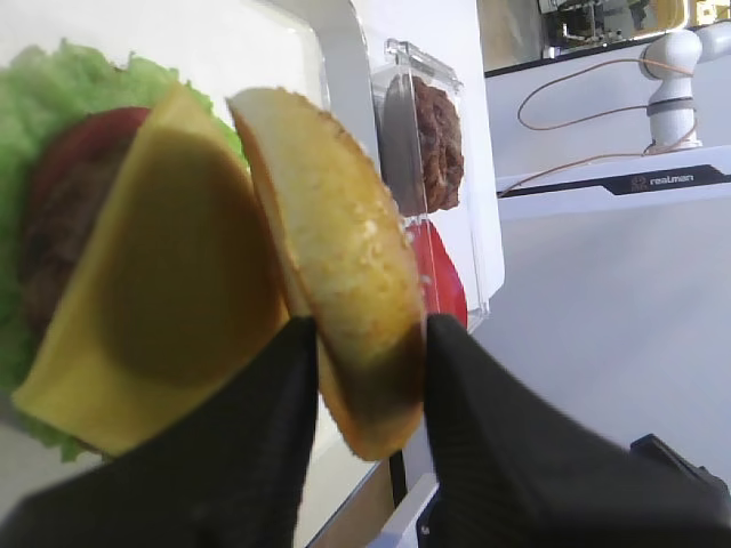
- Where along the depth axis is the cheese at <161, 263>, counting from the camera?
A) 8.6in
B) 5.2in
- B) 5.2in
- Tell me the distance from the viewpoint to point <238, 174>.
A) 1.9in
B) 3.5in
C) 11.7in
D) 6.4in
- D) 6.4in
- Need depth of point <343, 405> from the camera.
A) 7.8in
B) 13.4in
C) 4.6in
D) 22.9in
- C) 4.6in
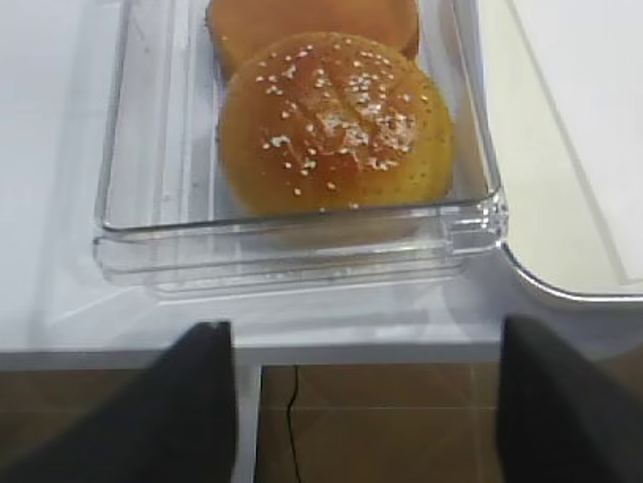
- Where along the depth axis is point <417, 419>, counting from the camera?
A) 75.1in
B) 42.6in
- B) 42.6in
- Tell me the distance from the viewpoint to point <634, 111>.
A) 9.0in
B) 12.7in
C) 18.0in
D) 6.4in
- B) 12.7in
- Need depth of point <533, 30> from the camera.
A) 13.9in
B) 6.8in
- A) 13.9in
